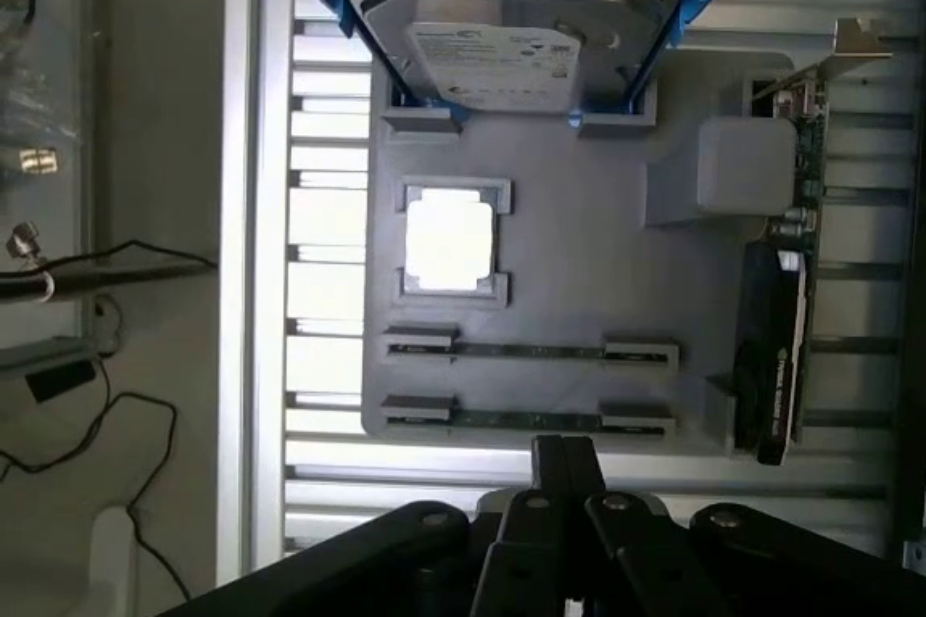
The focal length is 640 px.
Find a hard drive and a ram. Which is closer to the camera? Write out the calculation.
Hard drive: at (508, 52), depth ≈ 22.9 cm
Ram: at (532, 418), depth ≈ 32.8 cm
Depths: 22.9 < 32.8
Closer: hard drive
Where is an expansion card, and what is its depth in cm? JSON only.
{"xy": [772, 339], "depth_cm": 25.9}
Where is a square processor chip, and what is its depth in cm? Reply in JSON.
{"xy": [446, 240], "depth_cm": 31.5}
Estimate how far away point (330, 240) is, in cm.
33.6
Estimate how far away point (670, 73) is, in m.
0.323
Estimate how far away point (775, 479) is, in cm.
32.8
